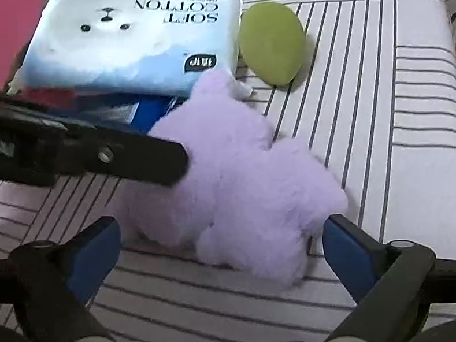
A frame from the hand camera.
To place the green ball at the lilac plush, would a person move it down or up in the picture?
(A) down
(B) up
(A)

Considering only width, is the green ball too wide to pass between fingers opened to 5 cm?
(A) Yes
(B) No
(B)

Compared with the lilac plush, is the green ball closer to the camera or farther from it?
(A) farther
(B) closer
(A)

